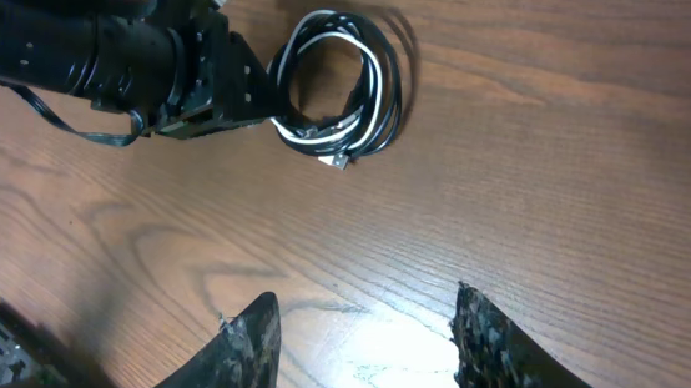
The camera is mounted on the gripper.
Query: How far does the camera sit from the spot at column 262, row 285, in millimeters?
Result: 367
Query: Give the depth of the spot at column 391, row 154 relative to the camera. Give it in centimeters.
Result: 32
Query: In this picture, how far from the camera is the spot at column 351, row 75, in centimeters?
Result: 34
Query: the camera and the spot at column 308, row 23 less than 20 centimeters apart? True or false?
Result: false
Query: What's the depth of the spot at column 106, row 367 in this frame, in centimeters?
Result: 46
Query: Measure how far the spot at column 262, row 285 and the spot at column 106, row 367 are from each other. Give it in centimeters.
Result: 24
